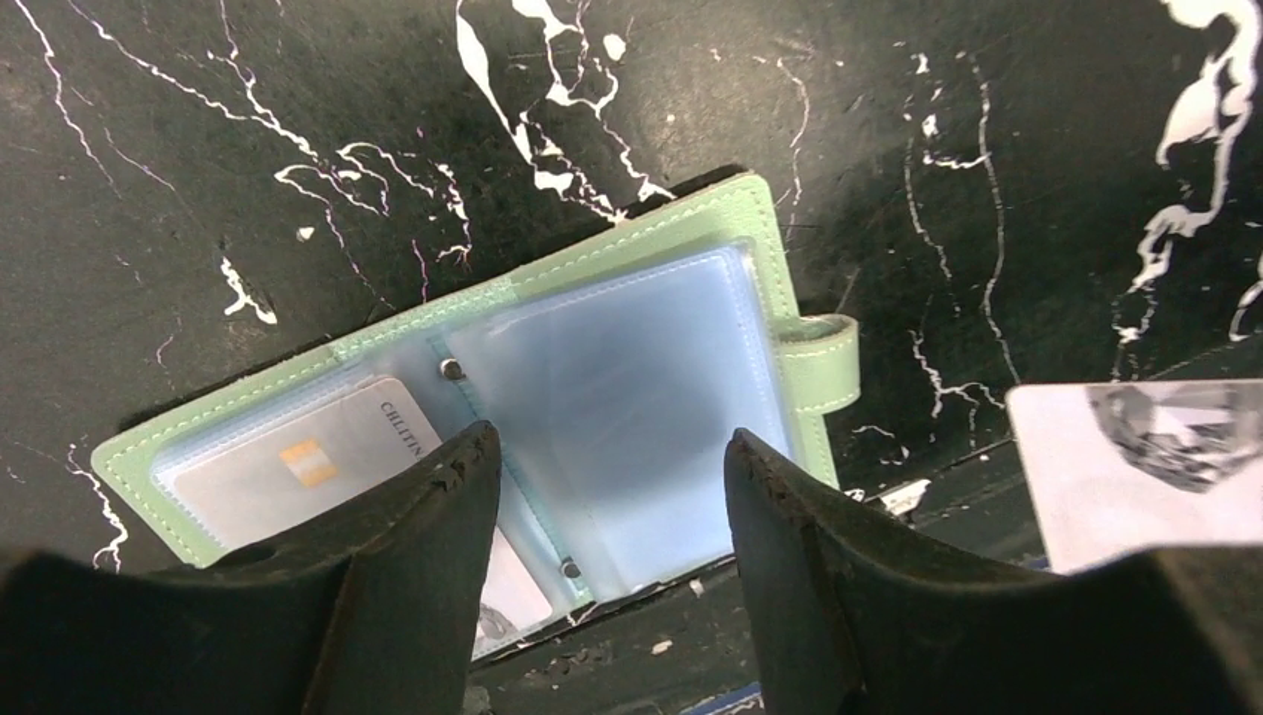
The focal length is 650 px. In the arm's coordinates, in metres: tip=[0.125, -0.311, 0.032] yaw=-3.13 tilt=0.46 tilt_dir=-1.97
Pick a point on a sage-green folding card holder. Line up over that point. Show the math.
Sage-green folding card holder: pixel (638, 346)
Spot straight below the gripper: (607, 433)
Error right in the image ≈ 0.006 m
Error up in the image ≈ 0.023 m
Image right, in the arm's axes = (cos(yaw), sin(yaw)) = (cos(-3.13), sin(-3.13)) = (-1.000, -0.012)
Image up, in the arm's axes = (-sin(yaw), cos(yaw)) = (0.012, -1.000)
Move = error right · image right + error up · image up = 0.006 · (-1.000, -0.012) + 0.023 · (0.012, -1.000) = (-0.006, -0.023) m
Goal = tip + move = (0.125, -0.311) + (-0.006, -0.023) = (0.119, -0.334) m
Length of the move = √((-0.006)² + (-0.023)²) = 0.024 m
Already lined up (within 0.02 m)? 0.024 ≥ 0.02, so no
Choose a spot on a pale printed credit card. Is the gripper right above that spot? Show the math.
Pale printed credit card: pixel (1143, 450)
Spot straight below the gripper: (607, 433)
Error right in the image ≈ 0.076 m
Error up in the image ≈ 0.025 m, after correcting for the viewing angle (in raw pixels, the point is below the landing spot)
Image right, in the arm's axes = (cos(yaw), sin(yaw)) = (cos(-3.13), sin(-3.13)) = (-1.000, -0.012)
Image up, in the arm's axes = (-sin(yaw), cos(yaw)) = (0.012, -1.000)
Move = error right · image right + error up · image up = 0.076 · (-1.000, -0.012) + 0.025 · (0.012, -1.000) = (-0.076, -0.026) m
Goal = tip + move = (0.125, -0.311) + (-0.076, -0.026) = (0.049, -0.337) m
Length of the move = √((-0.076)² + (-0.026)²) = 0.080 m
Lined up (within 0.02 m)? 0.080 ≥ 0.02, so no
